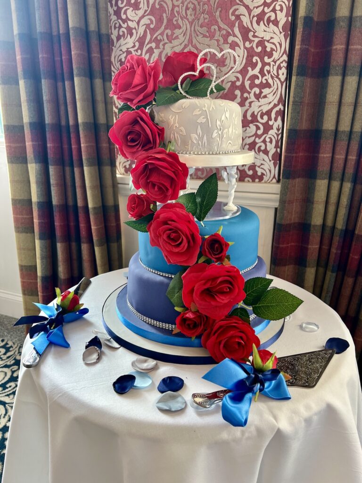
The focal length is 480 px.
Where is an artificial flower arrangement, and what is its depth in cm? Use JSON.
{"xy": [176, 223], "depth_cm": 73.7}
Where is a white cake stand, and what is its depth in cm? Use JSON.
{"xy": [219, 162], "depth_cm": 83.6}
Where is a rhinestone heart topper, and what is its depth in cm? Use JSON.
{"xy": [212, 68], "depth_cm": 86.3}
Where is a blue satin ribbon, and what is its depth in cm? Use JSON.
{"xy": [244, 387], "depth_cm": 72.9}
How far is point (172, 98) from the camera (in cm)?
83.9
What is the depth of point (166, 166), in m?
0.74
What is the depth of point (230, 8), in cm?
114.5
